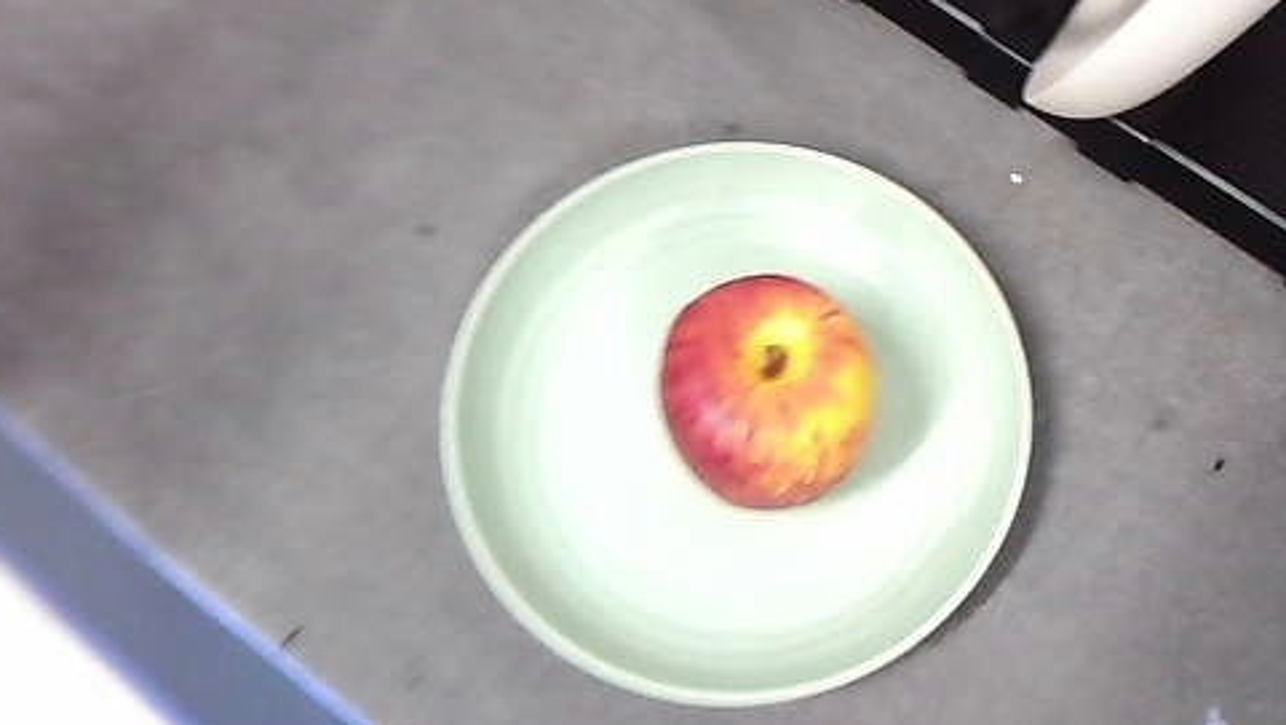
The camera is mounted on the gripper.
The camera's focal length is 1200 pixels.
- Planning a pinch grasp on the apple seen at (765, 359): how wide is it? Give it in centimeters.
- 6.5 centimeters
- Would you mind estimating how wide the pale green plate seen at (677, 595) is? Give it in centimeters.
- 19.9 centimeters
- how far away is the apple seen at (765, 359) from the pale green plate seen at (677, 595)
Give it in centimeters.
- 9.8 centimeters
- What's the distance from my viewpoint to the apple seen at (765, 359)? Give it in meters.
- 0.361 meters
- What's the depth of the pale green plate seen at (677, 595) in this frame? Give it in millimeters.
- 417 millimeters
